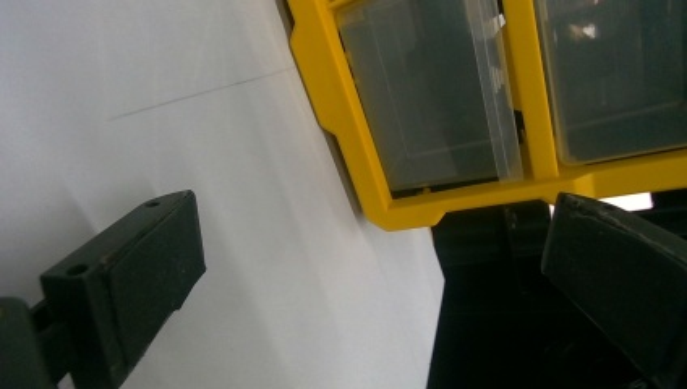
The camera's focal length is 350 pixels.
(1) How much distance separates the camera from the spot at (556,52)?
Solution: 6.5 in.
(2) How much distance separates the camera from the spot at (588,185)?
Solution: 7.0 in.
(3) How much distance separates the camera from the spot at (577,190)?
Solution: 7.0 in.
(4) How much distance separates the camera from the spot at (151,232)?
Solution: 2.7 in.
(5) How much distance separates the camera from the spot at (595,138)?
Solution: 6.8 in.
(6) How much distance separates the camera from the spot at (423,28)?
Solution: 7.1 in.
